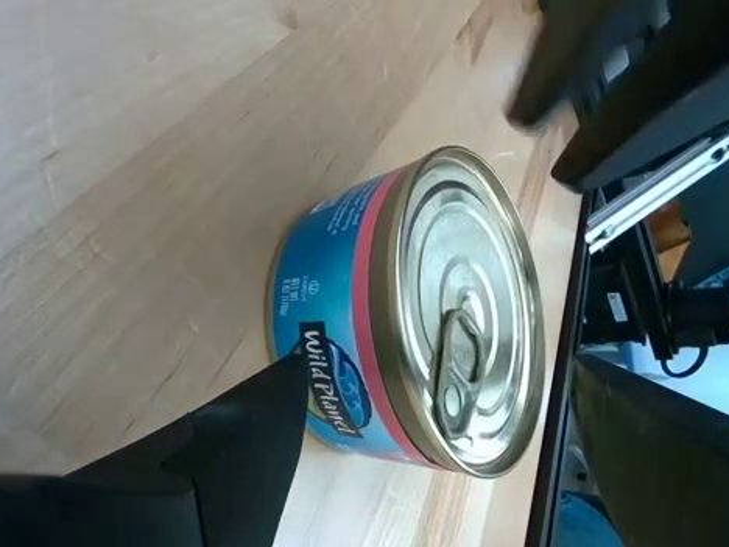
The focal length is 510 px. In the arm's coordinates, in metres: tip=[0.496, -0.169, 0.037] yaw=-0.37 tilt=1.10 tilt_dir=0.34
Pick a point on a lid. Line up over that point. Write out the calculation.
Lid: at (469, 290)
Spot straight below the gripper: (425, 374)
Offset right in the image ~ 0.020 m
Offset up in the image ~ 0.023 m
Image right, in the arm's axes = (cos(yaw), sin(yaw)) = (cos(-0.37), sin(-0.37)) = (0.932, -0.362)
Image up, in the arm's axes = (-sin(yaw), cos(yaw)) = (0.362, 0.932)
Move = offset right * image right + offset up * image up = 0.020 * (0.932, -0.362) + 0.023 * (0.362, 0.932) = (0.027, 0.014) m
New position = tip + move = (0.496, -0.169) + (0.027, 0.014) = (0.523, -0.155) m
Distance to move = sqrt(0.027**2 + 0.014**2) = 0.030 m
Already lined up (within 0.02 m)? 0.030 >= 0.02, so no
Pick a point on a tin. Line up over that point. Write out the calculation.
Tin: at (402, 267)
Spot straight below the gripper: (425, 374)
Offset right in the image ~ -0.010 m
Offset up in the image ~ 0.022 m
Image right, in the arm's axes = (cos(yaw), sin(yaw)) = (cos(-0.37), sin(-0.37)) = (0.932, -0.362)
Image up, in the arm's axes = (-sin(yaw), cos(yaw)) = (0.362, 0.932)
Move = offset right * image right + offset up * image up = -0.010 * (0.932, -0.362) + 0.022 * (0.362, 0.932) = (-0.001, 0.024) m
New position = tip + move = (0.496, -0.169) + (-0.001, 0.024) = (0.495, -0.145) m
Distance to move = sqrt((-0.001)**2 + 0.024**2) = 0.024 m
Already lined up (within 0.02 m)? 0.024 >= 0.02, so no
